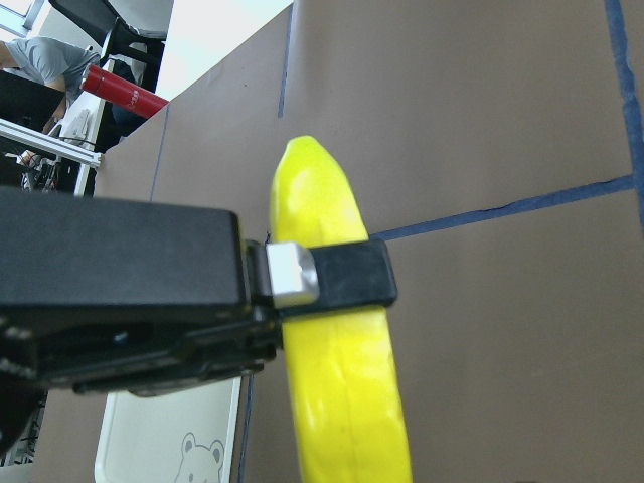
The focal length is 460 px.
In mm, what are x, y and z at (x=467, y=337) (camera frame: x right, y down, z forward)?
(111, 75, 356)

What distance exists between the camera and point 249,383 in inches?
21.03

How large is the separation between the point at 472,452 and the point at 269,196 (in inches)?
15.19

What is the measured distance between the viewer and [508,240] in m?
0.350

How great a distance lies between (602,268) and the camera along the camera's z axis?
0.299 m

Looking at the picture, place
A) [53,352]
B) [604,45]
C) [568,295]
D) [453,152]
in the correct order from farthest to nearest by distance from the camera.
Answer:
[453,152]
[604,45]
[568,295]
[53,352]

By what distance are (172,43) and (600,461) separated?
51.56 inches

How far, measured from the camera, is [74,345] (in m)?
0.107

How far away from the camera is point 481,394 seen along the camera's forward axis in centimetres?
33.6

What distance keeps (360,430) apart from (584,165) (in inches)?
11.38

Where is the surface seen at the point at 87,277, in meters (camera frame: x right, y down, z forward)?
(-0.045, 0.007, 0.088)

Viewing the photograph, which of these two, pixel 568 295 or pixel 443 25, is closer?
pixel 568 295

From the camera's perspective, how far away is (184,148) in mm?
849

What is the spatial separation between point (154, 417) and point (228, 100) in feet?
1.650

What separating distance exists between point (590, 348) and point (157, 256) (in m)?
0.291

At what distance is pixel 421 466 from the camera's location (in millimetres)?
357

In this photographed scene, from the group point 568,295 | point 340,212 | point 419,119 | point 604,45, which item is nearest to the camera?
point 340,212

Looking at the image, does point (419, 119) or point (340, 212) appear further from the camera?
point (419, 119)

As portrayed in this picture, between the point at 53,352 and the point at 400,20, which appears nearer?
the point at 53,352

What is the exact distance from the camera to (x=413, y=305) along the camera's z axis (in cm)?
39.9

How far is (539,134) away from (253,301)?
12.52 inches

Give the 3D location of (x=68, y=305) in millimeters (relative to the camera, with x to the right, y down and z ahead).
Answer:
(-46, 12, 85)

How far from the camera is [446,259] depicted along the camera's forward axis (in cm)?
38.6
